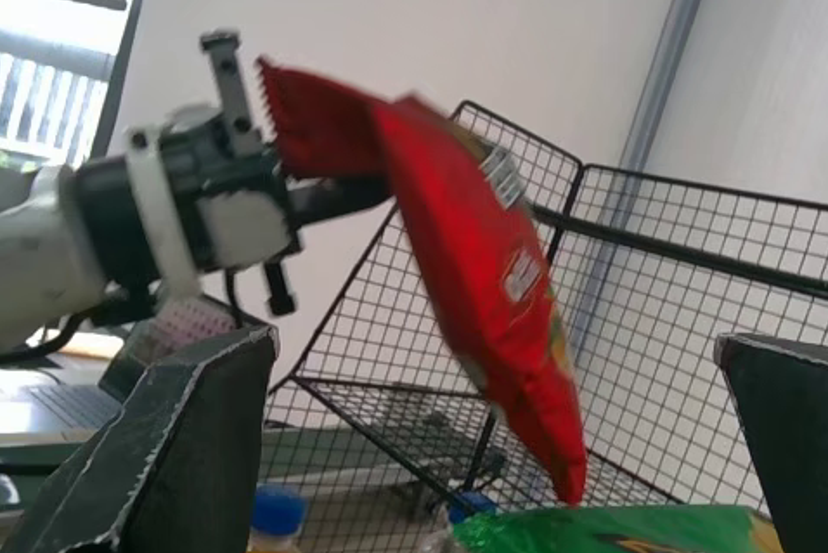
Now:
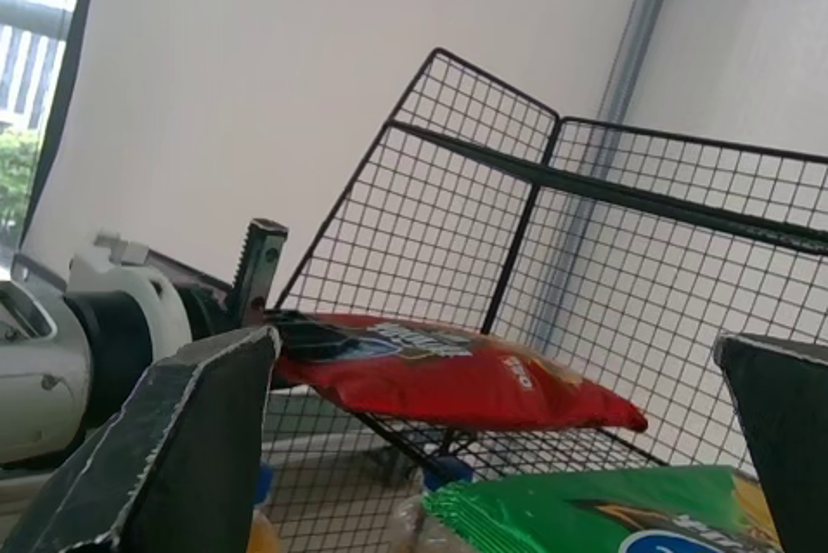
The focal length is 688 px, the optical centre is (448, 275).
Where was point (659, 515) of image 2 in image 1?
[676, 552]
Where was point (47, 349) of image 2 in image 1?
moved
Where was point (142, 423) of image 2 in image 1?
on the gripper
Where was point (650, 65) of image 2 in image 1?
[671, 110]
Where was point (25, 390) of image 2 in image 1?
moved
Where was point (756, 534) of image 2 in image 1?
out of view
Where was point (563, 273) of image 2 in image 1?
[585, 314]
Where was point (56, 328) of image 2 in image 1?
moved
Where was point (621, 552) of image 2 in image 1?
out of view
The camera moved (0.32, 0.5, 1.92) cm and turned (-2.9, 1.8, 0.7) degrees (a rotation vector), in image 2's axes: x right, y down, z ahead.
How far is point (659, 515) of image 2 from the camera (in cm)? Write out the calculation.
Same point in image 1: (676, 552)
Lens distortion: small
Corrected for the turn = (676, 552) rotated by (2.9, -1.8, -0.7) degrees = (651, 507)
Shift in x = 651 − 659 = -8 px, too small to triangulate
Estimated depth ≈ 23.5 cm
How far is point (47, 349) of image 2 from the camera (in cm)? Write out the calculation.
Same point in image 1: it moved, so can't triangulate
Estimated depth ≈ 22.4 cm
